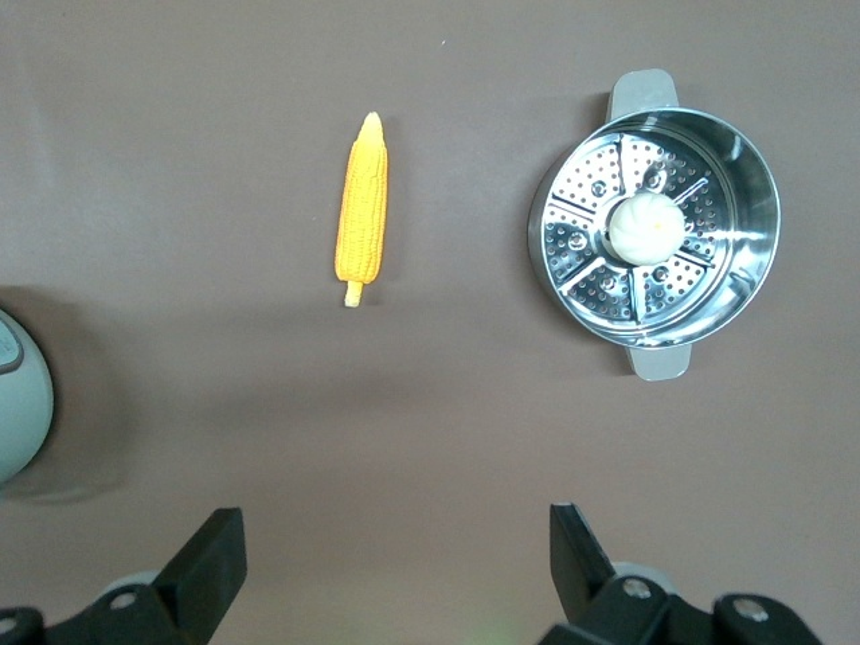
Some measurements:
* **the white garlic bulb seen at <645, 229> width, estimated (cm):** 7.5
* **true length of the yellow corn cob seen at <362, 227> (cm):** 20.9
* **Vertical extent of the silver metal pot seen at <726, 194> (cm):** 7.5
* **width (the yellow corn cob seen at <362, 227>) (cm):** 4.6
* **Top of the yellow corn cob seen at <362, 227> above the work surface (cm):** 3.7
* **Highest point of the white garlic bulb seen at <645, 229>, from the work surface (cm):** 5.4
